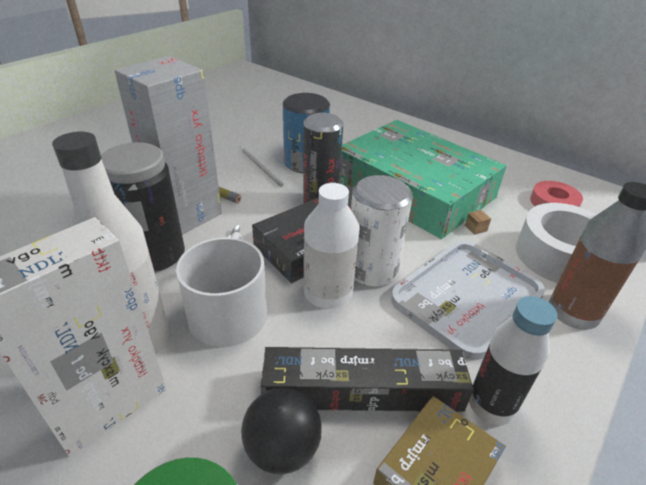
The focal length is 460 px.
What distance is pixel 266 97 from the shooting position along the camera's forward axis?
3.278 feet

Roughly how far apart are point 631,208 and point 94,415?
0.519 metres

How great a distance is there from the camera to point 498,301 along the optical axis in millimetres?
550

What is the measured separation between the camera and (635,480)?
110.1cm

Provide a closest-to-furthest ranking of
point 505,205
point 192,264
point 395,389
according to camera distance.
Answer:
1. point 395,389
2. point 192,264
3. point 505,205

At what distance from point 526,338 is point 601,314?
205 millimetres

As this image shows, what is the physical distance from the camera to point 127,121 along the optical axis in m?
0.568

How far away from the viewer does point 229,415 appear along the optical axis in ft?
1.410

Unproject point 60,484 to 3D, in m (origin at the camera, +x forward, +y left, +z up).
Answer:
(0.379, 0.214, -0.197)

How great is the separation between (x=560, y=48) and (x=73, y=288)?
80.2 cm

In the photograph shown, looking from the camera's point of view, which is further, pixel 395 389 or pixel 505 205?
pixel 505 205

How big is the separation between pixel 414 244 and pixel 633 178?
0.452 m

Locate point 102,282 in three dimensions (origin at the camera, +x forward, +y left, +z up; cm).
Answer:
(33.7, 15.9, -2.9)

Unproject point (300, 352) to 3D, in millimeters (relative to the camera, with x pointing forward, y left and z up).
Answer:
(441, 21, -104)

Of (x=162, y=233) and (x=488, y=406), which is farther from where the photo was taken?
(x=162, y=233)

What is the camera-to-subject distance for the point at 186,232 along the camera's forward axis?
634 millimetres

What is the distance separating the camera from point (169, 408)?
1.422 feet

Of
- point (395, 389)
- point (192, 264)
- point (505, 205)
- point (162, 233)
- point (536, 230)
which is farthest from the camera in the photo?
point (505, 205)

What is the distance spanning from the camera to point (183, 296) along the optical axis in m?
0.465

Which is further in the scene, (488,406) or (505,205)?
(505,205)

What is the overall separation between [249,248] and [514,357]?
0.281m

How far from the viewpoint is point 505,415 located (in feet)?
1.378

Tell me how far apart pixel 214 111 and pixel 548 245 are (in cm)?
67.4
